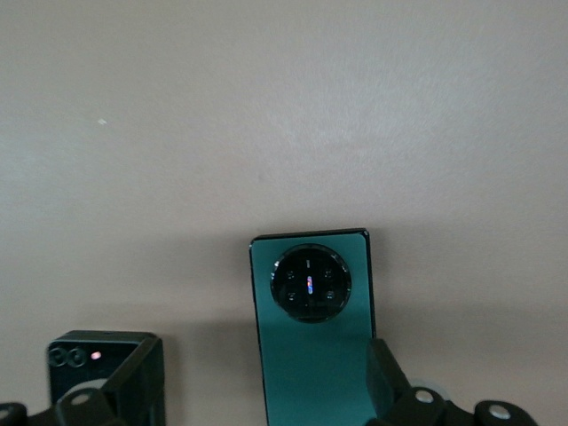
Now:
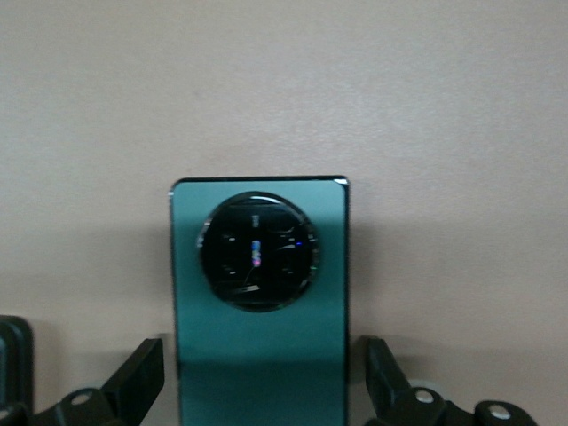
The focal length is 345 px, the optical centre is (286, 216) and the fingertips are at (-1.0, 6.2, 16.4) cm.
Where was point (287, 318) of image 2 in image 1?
[332, 326]
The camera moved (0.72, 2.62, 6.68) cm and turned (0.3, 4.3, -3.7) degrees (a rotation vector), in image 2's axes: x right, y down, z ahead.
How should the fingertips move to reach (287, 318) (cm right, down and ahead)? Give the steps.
In image 1: (332, 326)
Lens distortion: small, but the shift is too small to rely on once the turn is undone
Estimated depth ≈ 13.4 cm
Right of the camera = (x - centre x) × depth / focal length = (287 - 286) × 13.4 / 345 = 0.0 cm
Down from the camera = (y - centre y) × depth / focal length = (318 - 216) × 13.4 / 345 = 4.0 cm
Offset = (right, down, depth) - fingertips = (0.0, 4.0, 13.4) - (-1.0, 6.2, 16.4) = (1.0, -2.2, -3.0) cm
Between the fingers? no
